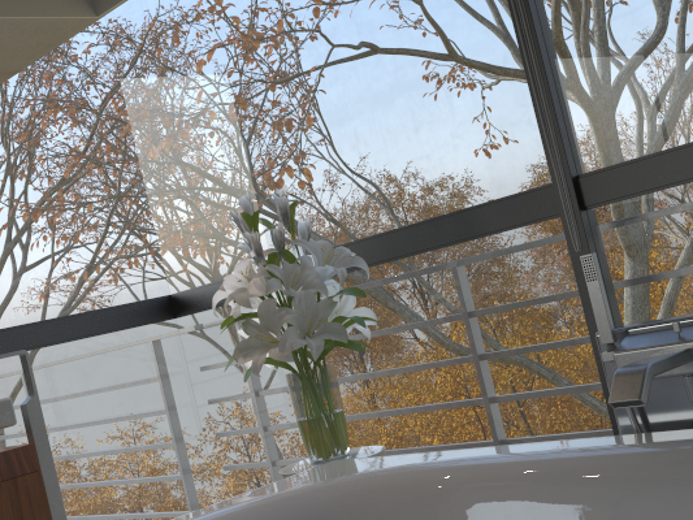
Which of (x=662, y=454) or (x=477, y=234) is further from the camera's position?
(x=477, y=234)

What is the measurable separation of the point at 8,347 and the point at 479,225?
65.5 inches

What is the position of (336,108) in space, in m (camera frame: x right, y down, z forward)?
(-0.06, -0.76, 5.85)

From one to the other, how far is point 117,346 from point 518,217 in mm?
6675

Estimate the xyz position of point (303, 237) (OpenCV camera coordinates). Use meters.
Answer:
(-0.12, -0.06, 3.27)

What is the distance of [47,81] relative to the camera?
2496cm

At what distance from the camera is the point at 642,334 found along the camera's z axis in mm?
2399

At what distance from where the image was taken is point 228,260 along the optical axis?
668 centimetres

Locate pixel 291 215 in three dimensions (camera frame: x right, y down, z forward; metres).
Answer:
(-0.15, -0.12, 3.21)

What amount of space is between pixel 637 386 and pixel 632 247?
13.2 metres

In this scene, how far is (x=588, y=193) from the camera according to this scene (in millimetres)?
3078

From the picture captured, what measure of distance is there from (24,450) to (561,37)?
11.7m

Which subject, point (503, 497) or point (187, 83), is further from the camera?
point (187, 83)

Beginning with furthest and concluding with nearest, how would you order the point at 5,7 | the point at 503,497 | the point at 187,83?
the point at 187,83, the point at 5,7, the point at 503,497

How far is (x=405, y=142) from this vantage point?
18.4 ft

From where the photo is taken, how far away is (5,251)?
2398cm

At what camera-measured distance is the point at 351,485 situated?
8.66 ft

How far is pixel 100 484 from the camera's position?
30.0 feet

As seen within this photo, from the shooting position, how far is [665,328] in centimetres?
238

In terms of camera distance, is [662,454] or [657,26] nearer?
[662,454]

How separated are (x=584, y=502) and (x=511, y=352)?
4.57m

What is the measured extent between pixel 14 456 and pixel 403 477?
1.29 metres

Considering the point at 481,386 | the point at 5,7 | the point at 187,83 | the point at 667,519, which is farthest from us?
the point at 187,83
